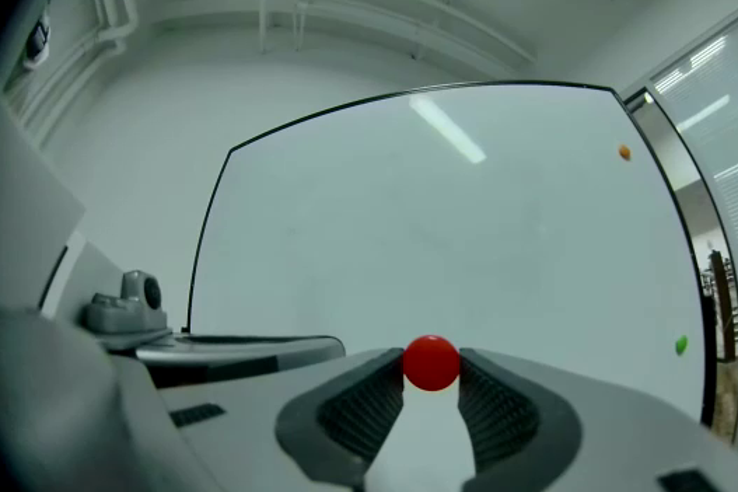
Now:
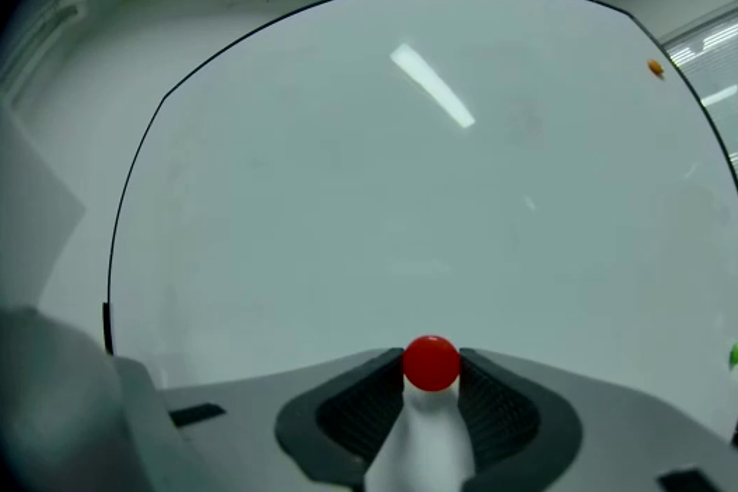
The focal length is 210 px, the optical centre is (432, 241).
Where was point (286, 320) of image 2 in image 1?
[417, 330]
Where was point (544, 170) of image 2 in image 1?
[542, 250]
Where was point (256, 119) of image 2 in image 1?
[370, 209]
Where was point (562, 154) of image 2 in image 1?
[552, 240]
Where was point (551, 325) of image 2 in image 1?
[546, 325]
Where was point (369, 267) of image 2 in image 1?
[463, 301]
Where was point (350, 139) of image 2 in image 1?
[444, 234]
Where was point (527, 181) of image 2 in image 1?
[534, 257]
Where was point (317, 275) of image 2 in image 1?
[435, 306]
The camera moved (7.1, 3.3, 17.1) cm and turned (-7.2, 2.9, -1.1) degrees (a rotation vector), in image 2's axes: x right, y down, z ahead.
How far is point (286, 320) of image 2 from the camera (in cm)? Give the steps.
In image 1: (417, 330)
Lens distortion: too large to triangulate
Depth ≈ 13.5 cm
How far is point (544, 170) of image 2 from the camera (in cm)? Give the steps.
In image 1: (542, 250)
Lens distortion: too large to triangulate
Depth ≈ 14.7 cm
